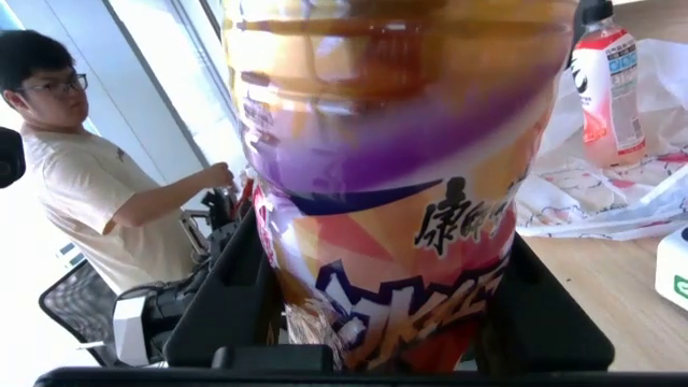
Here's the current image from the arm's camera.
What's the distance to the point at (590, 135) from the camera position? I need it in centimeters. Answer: It's about 48.7 centimeters away.
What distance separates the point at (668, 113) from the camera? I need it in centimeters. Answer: I'd estimate 45.3 centimeters.
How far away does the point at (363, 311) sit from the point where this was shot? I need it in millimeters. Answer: Around 73 millimeters.
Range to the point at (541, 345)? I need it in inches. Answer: Roughly 2.6 inches from the viewpoint.
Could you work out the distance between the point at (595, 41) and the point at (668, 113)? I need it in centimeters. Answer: Around 14.1 centimeters.
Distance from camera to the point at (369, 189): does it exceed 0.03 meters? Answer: Yes.
